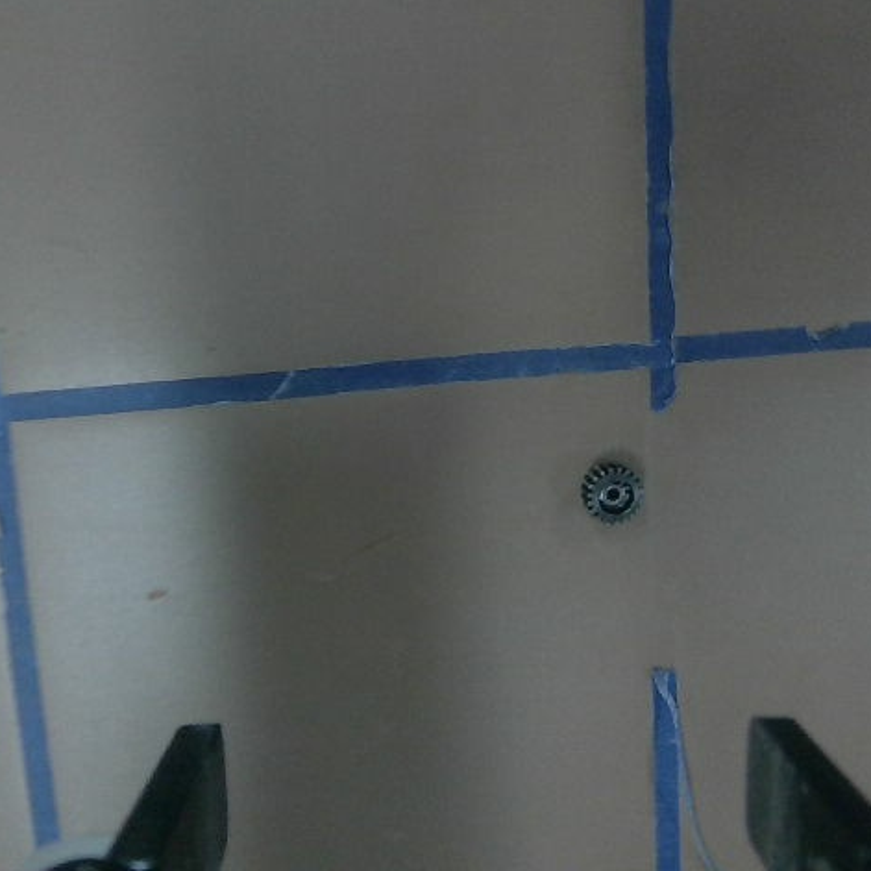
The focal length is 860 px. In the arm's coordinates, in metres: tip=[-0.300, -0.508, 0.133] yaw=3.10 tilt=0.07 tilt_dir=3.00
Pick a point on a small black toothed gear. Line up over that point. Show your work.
Small black toothed gear: at (613, 487)
Going straight down, the gripper lands at: (418, 531)
Error right in the image ≈ 0.072 m
Error up in the image ≈ 0.016 m
Image right, in the arm's axes = (cos(yaw), sin(yaw)) = (cos(3.10), sin(3.10)) = (-0.999, 0.042)
Image up, in the arm's axes = (-sin(yaw), cos(yaw)) = (-0.042, -0.999)
Move = error right × image right + error up × image up = 0.072 × (-0.999, 0.042) + 0.016 × (-0.042, -0.999) = (-0.073, -0.013) m
Goal = tip + move = (-0.300, -0.508) + (-0.073, -0.013) = (-0.373, -0.521) m
Distance to move = √((-0.073)² + (-0.013)²) = 0.074 m
Lined up to begin with (within 0.02 m)? 0.074 ≥ 0.02, so no
